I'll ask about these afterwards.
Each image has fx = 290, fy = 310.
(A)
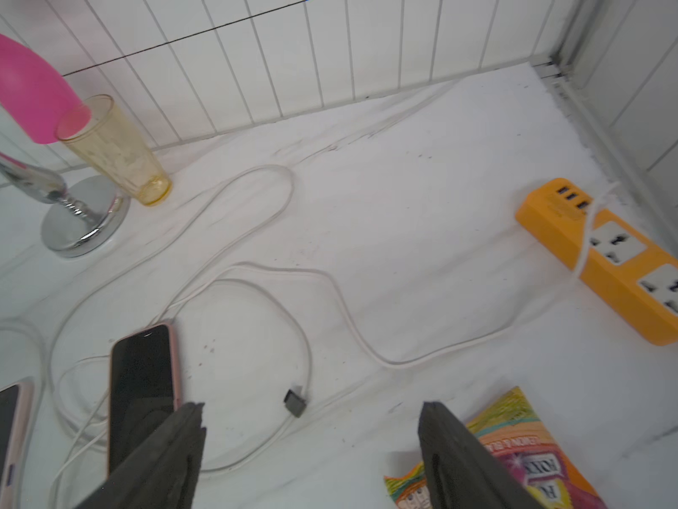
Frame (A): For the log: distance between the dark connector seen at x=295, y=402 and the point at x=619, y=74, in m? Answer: About 0.566 meters.
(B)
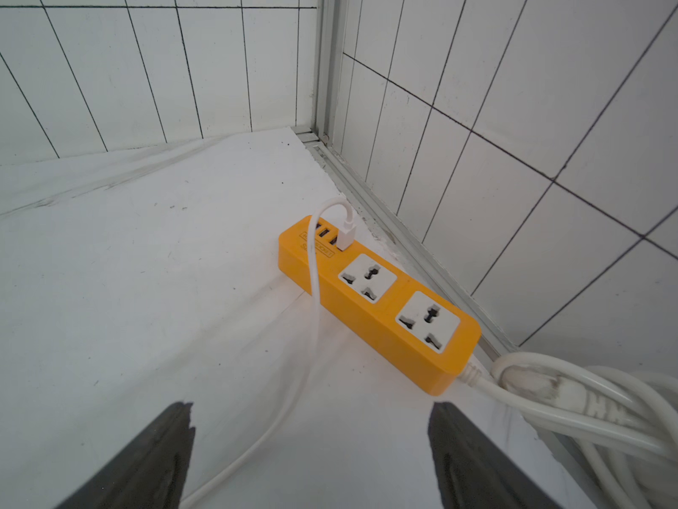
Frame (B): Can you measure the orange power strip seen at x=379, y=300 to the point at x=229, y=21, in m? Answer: About 0.368 meters.
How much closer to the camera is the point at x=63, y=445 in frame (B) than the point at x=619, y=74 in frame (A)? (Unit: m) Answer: 0.267 meters.
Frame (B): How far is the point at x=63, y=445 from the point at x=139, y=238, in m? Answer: About 0.165 meters.
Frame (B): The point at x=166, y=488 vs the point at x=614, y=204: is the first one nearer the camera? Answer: Yes.
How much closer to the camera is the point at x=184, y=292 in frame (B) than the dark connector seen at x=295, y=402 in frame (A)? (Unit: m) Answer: 0.041 meters.
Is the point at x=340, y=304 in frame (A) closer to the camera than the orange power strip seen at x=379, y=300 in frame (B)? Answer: No.
